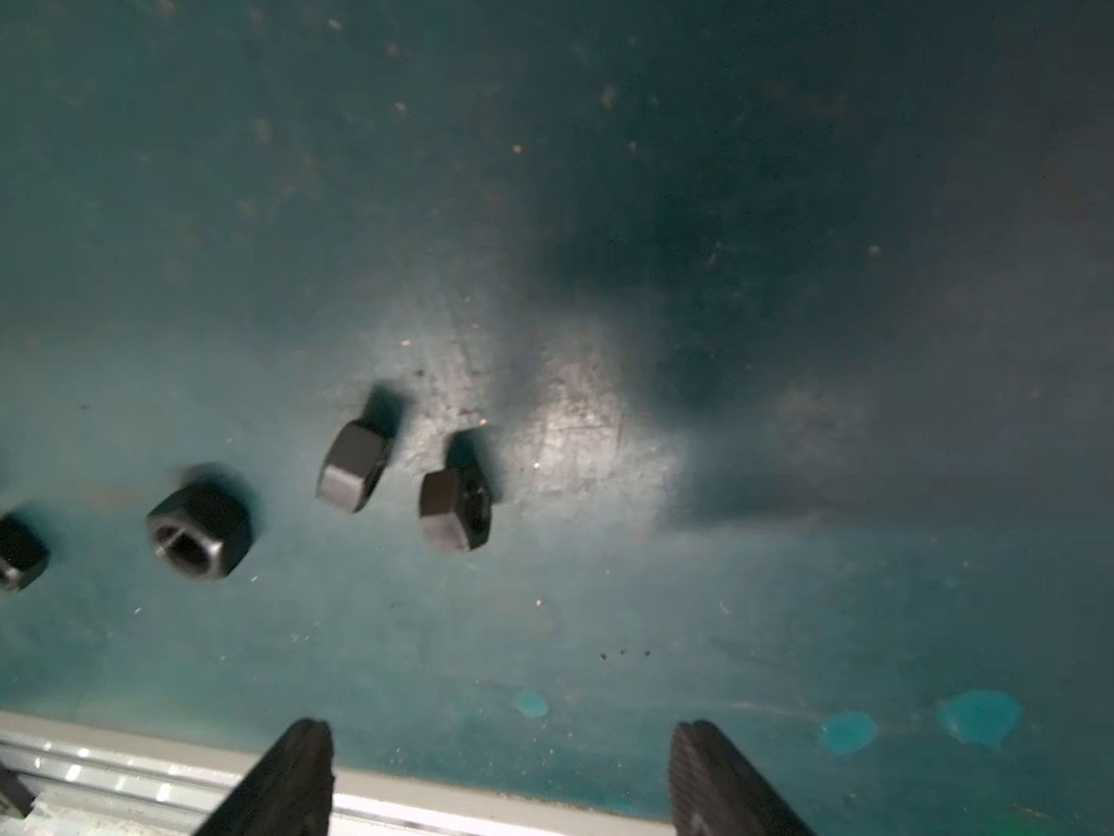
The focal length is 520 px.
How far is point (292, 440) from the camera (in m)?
0.133
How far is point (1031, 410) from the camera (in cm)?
8.9
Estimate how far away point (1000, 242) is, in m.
0.079
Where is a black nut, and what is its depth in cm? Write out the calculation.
Location: (197, 522)
Edges: (164, 500), (237, 563)
Size in the image = √((237 − 164)² + (563 − 500)²) = 96 px
Physical size ≈ 2.5 cm
Depth = focal length × physical size / size in the image = 520 × 2.5 / 96 = 13.5 cm
